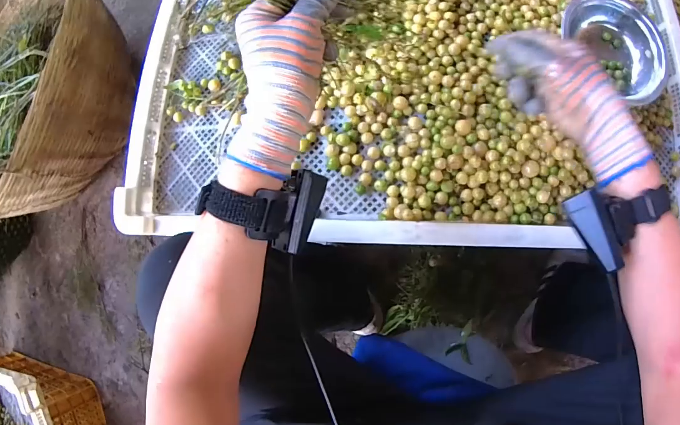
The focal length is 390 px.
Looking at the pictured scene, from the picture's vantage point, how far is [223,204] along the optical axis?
9.94 inches

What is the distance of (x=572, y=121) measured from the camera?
0.27m

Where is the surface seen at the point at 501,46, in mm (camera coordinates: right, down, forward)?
(145, -158, 313)

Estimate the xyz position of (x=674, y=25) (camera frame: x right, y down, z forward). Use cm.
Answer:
(49.8, -30.8, 37.2)

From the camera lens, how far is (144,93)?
505mm

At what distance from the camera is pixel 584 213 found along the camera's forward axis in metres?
0.26

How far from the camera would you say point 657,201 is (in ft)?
0.75

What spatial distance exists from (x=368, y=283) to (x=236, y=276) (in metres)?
0.45

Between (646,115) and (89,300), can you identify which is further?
(89,300)

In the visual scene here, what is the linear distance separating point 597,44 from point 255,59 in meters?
0.43

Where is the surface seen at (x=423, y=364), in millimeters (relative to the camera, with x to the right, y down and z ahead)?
(113, 213, 501)

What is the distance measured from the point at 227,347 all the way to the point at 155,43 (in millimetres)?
492

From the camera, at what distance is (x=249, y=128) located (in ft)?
0.82

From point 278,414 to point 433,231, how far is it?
250 mm

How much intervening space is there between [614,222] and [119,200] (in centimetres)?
56.0

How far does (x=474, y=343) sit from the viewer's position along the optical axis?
53.9 cm

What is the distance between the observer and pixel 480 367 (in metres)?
0.53

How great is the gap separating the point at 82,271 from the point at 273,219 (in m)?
0.92

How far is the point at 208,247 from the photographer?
9.72 inches
